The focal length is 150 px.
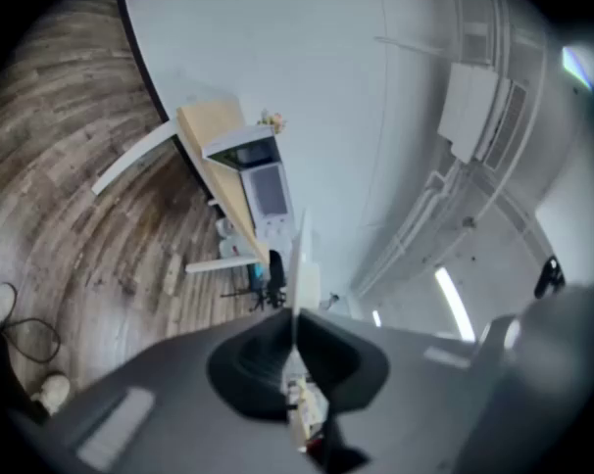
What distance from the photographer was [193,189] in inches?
52.29

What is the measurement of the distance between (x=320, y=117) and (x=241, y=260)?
1.42 m

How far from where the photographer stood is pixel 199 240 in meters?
1.33

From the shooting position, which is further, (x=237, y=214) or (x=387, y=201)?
(x=387, y=201)

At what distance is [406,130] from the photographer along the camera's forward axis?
4.217 feet

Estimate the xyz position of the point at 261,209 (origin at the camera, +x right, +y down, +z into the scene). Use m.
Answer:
(-0.207, -0.162, 0.833)

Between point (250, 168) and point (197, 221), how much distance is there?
1.00 meters

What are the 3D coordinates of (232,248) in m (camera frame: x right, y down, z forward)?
(-0.762, 0.136, 1.667)

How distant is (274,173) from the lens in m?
0.77

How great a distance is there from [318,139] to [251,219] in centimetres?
108.7

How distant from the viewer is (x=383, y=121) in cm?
120.9

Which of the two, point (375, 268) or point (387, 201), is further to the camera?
point (375, 268)

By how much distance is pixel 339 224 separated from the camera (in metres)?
2.43

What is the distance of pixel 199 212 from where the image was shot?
4.580ft

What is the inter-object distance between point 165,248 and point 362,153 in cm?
212.4

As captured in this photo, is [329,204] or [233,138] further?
[329,204]

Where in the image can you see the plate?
(300, 260)

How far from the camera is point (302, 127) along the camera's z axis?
3.890 ft
